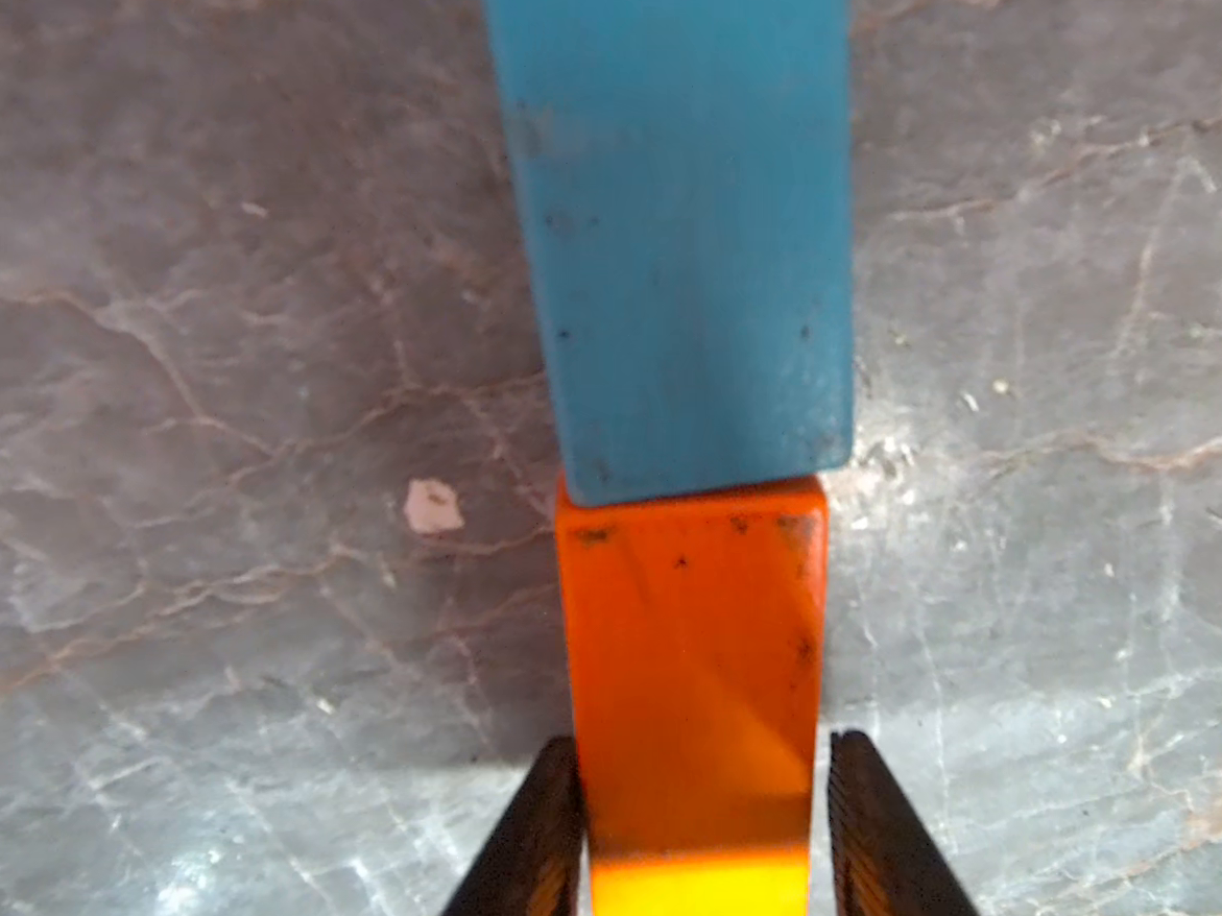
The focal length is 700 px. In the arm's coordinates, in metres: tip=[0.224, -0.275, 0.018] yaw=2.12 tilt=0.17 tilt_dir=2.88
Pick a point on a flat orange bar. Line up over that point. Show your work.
Flat orange bar: pixel (694, 640)
Spot straight below the gripper: (708, 768)
Gap right in the picture ~ -0.002 m
Gap up in the picture ~ 0.028 m
Picture right, in the arm's axes = (cos(yaw), sin(yaw)) = (cos(2.12), sin(2.12)) = (-0.522, 0.853)
Picture up, in the arm's axes = (-sin(yaw), cos(yaw)) = (-0.853, -0.522)
Move = gap right * picture right + gap up * picture up = -0.002 * (-0.522, 0.853) + 0.028 * (-0.853, -0.522) = (-0.023, -0.016) m
New position = tip + move = (0.224, -0.275) + (-0.023, -0.016) = (0.201, -0.291) m
Length of the move = sqrt((-0.023)**2 + (-0.016)**2) = 0.028 m
Lined up before moving (within 0.02 m)? 0.028 >= 0.02, so no
